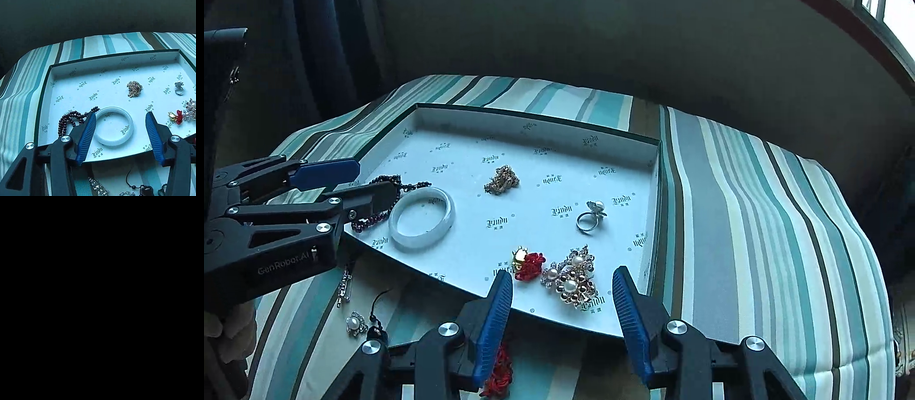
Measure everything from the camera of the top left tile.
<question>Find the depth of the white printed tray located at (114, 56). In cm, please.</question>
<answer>About 27.1 cm.</answer>
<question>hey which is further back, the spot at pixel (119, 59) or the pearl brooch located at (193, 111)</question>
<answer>The spot at pixel (119, 59).</answer>
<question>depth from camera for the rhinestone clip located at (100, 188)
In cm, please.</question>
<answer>About 14.6 cm.</answer>
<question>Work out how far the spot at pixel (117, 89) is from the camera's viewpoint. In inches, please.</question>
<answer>About 9.9 in.</answer>
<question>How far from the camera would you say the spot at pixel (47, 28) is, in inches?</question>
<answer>About 22.7 in.</answer>
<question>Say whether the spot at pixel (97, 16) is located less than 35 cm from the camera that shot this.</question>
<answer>No.</answer>
